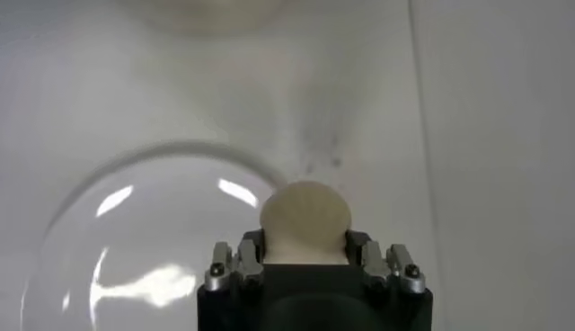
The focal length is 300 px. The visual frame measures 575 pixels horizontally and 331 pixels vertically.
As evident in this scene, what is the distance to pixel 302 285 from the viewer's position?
146 mm

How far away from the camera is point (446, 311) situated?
42.1 centimetres

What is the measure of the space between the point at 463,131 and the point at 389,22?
215 mm

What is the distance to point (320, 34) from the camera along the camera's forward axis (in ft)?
1.46

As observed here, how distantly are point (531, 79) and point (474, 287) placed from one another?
10.06 inches

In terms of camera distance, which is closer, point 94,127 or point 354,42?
point 94,127

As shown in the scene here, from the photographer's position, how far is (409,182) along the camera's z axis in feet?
1.45

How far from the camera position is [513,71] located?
1.050 ft

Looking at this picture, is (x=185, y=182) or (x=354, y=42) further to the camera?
(x=354, y=42)

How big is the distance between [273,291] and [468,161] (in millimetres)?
347

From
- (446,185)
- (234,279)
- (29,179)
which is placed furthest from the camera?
(446,185)

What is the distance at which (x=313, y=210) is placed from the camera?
0.736 ft

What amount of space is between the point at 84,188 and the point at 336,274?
338mm

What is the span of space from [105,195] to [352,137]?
1.085 ft

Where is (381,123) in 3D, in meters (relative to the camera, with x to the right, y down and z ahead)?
(0.137, -0.065, 0.445)

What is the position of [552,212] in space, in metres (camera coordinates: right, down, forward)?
(0.253, 0.044, 0.281)

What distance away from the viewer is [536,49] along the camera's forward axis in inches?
11.66

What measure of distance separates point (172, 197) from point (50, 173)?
142 mm

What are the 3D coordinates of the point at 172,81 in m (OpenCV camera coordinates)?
(-0.157, -0.113, 0.390)

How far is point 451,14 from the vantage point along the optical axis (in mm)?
408

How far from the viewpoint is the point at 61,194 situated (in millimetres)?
345

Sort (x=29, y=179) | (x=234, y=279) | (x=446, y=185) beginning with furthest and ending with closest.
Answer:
(x=446, y=185), (x=29, y=179), (x=234, y=279)

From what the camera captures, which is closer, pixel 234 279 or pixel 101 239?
pixel 234 279
